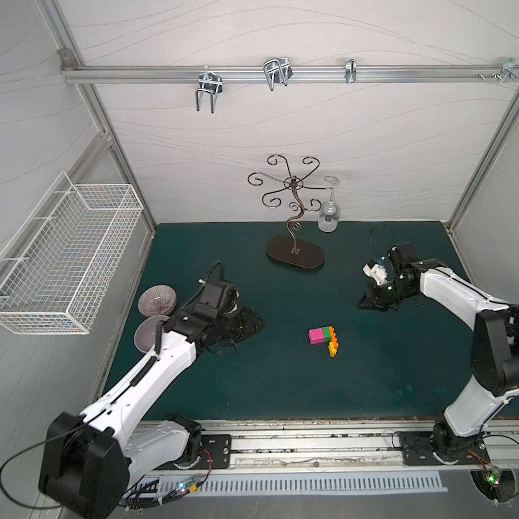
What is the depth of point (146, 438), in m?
0.541
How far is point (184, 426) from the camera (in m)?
0.651
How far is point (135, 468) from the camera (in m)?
0.483
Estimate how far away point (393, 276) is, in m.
0.804
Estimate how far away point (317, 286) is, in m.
0.934
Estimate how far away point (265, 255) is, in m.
1.151
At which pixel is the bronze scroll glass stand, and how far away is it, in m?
(288, 250), 1.129 m
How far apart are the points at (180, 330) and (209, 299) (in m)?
0.088
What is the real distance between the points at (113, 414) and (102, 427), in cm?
1.8
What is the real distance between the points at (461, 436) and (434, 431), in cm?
6.1
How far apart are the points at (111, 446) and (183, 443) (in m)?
0.276
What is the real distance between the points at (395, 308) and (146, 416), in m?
0.625
